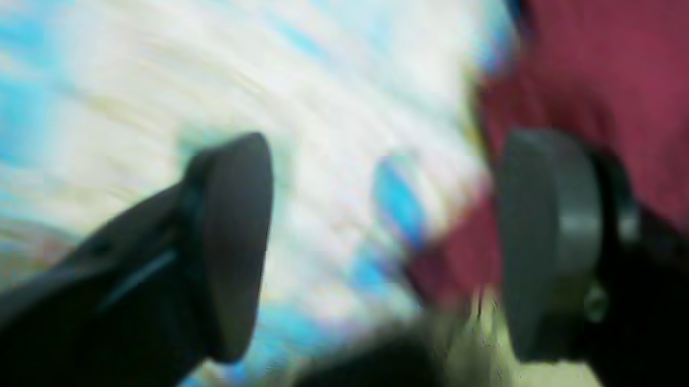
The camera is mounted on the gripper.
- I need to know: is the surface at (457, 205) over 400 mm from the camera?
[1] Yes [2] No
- 2
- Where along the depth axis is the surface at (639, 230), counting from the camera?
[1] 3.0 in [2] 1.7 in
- 1
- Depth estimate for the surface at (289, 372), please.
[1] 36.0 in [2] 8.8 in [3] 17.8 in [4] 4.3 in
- 2
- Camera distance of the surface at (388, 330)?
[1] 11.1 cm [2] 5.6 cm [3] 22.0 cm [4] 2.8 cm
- 3
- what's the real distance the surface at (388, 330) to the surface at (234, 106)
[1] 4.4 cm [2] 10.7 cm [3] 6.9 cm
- 2
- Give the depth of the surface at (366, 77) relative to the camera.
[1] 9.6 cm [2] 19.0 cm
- 2
